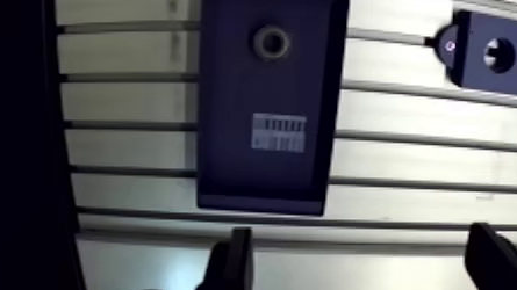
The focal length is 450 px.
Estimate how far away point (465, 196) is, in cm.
46.6
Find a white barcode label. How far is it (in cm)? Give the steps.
Position in the image: (279, 132)
Opposite edges: (252, 130), (306, 134)
Span in pixels = √((306 - 252)² + (134 - 130)²) = 54 px
Real span ≈ 5.2 cm
Distance = focal length · real span / span in pixels = 450 · 5.2 / 54 = 43.3 cm
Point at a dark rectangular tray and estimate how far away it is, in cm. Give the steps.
Position in the image: (263, 178)
Opposite edges: (198, 96), (337, 106)
Span in pixels = √((337 - 198)² + (106 - 96)²) = 139 px
Real span ≈ 12.7 cm
Distance = focal length · real span / span in pixels = 450 · 12.7 / 139 = 41.1 cm
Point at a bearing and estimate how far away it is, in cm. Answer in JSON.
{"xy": [271, 43], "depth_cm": 38.8}
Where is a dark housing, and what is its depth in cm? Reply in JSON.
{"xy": [494, 55], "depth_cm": 39.8}
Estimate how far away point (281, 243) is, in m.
0.484
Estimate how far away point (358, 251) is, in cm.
48.5
